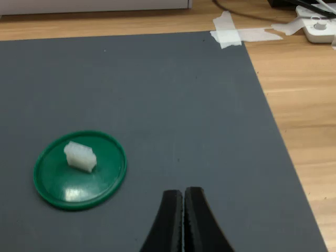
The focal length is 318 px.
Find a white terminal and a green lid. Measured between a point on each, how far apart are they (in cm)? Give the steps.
White terminal: at (80, 156), depth ≈ 29.5 cm
Green lid: at (105, 181), depth ≈ 29.5 cm
Gap in the image plane ≈ 3.2 cm
Depth gap = 29.5 − 29.5 = 0.0 cm
Total distance = √(gap in the image plane² + depth gap²) = √(3.2² + 0.0²) = 3.2 cm
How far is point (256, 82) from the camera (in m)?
0.38
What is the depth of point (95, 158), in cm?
30.4
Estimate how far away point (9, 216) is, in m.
0.28
